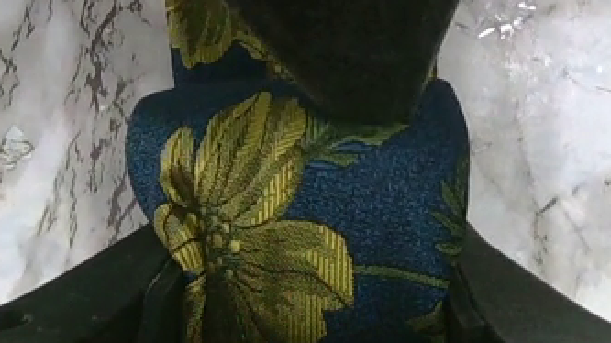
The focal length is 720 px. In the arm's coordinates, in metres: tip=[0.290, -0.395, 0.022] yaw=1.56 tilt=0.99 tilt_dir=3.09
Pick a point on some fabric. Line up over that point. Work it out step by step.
Fabric: pixel (311, 230)
Spot straight below the gripper: (328, 202)
Error right in the image ≈ -0.004 m
Error up in the image ≈ -0.003 m
Image right, in the arm's axes = (cos(yaw), sin(yaw)) = (cos(1.56), sin(1.56)) = (0.011, 1.000)
Image up, in the arm's axes = (-sin(yaw), cos(yaw)) = (-1.000, 0.011)
Move = error right * image right + error up * image up = -0.004 * (0.011, 1.000) + (-0.003) * (-1.000, 0.011) = (0.003, -0.004) m
New position = tip + move = (0.290, -0.395) + (0.003, -0.004) = (0.293, -0.399) m
Distance to move = sqrt(0.003^2 + (-0.004)^2) = 0.005 m
Lined up to begin with (within 0.02 m)? 0.005 < 0.02, so yes
